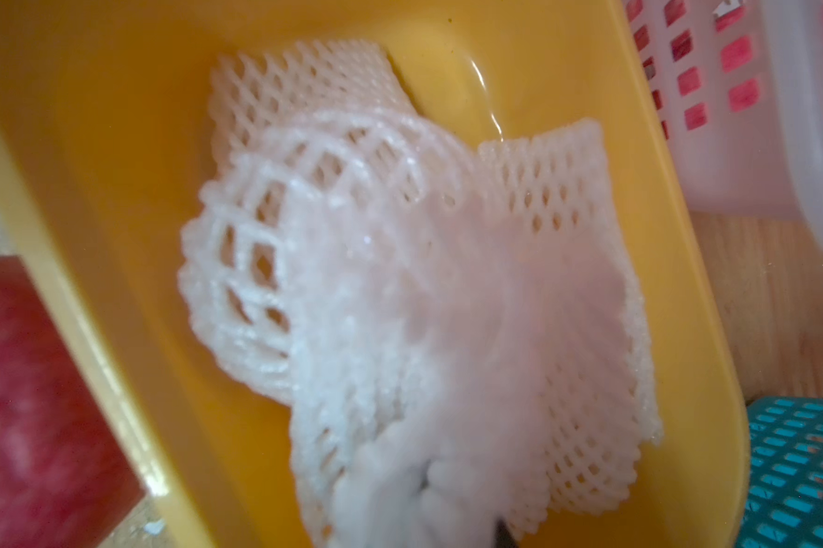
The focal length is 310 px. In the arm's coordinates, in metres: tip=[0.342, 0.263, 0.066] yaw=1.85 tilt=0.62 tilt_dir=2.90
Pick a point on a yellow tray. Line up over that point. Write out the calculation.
Yellow tray: pixel (103, 58)
Spot straight below the gripper: (398, 391)
Error right in the picture ≈ -0.082 m
Error up in the picture ≈ 0.092 m
Picture right, in the arm's axes = (cos(yaw), sin(yaw)) = (cos(1.85), sin(1.85)) = (-0.276, 0.961)
Picture up, in the arm's axes = (-sin(yaw), cos(yaw)) = (-0.961, -0.276)
Move = error right * picture right + error up * picture up = -0.082 * (-0.276, 0.961) + 0.092 * (-0.961, -0.276) = (-0.066, -0.104) m
New position = tip + move = (0.342, 0.263) + (-0.066, -0.104) = (0.276, 0.159) m
Distance to move = sqrt((-0.066)^2 + (-0.104)^2) = 0.123 m
Lined up before moving (within 0.02 m)? 0.123 >= 0.02, so no
